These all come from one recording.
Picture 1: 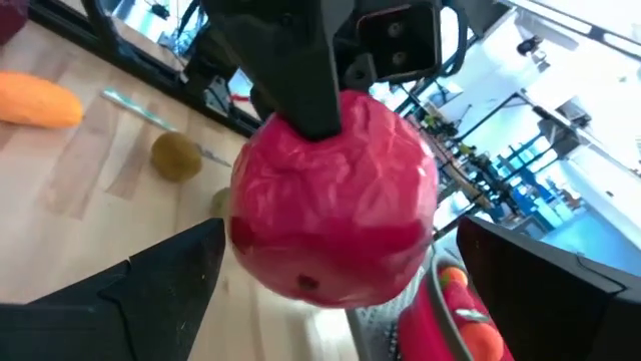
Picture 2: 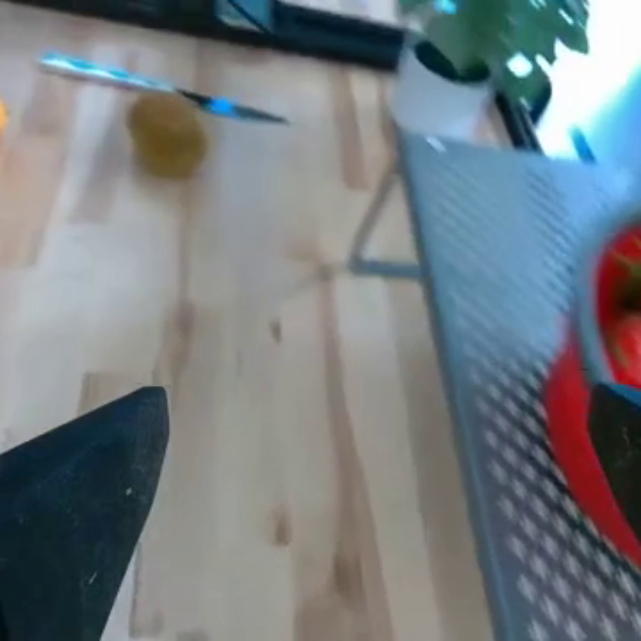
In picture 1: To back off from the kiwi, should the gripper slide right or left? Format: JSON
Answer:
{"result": "right"}
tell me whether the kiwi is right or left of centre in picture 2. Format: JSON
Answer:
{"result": "left"}
